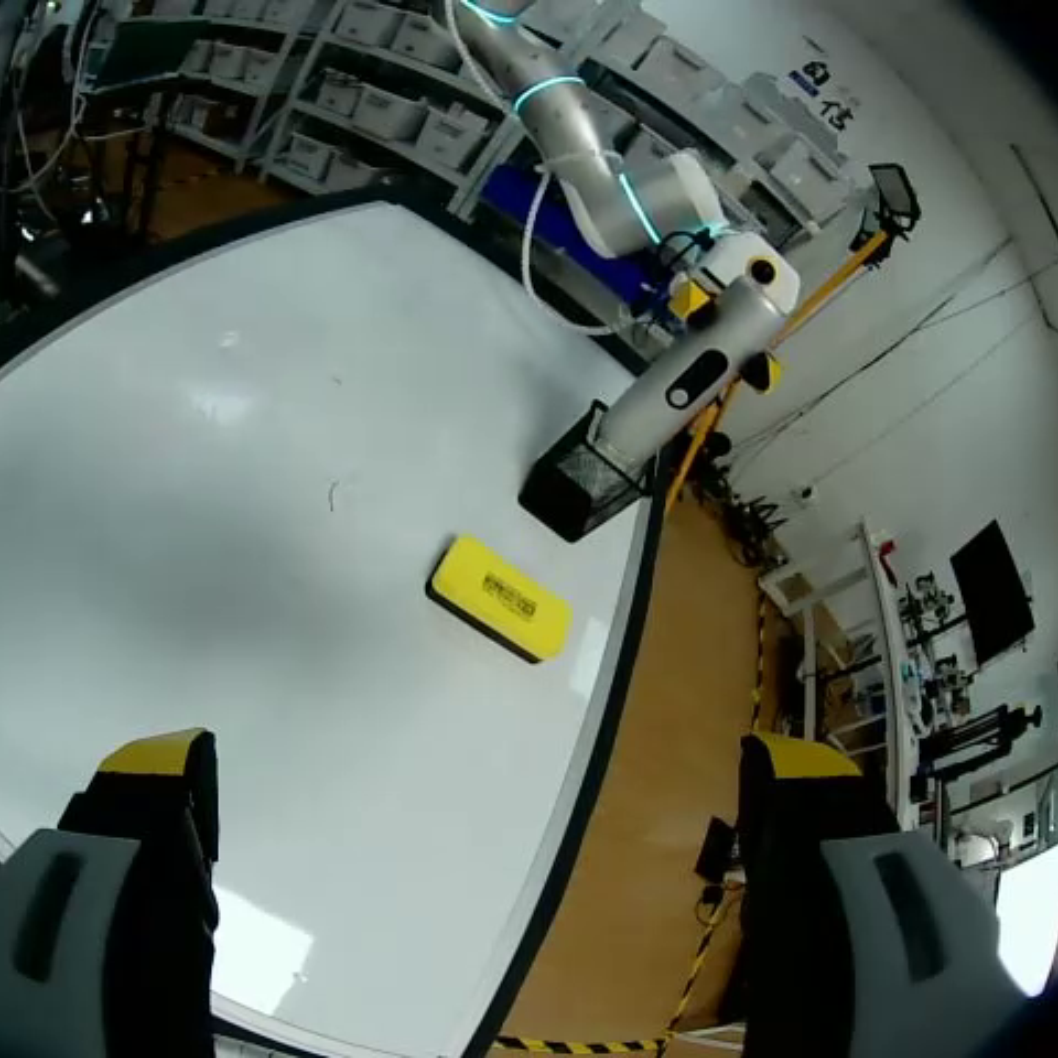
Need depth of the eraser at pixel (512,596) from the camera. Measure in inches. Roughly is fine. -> 13 in
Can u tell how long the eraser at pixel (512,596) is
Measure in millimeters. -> 116 mm
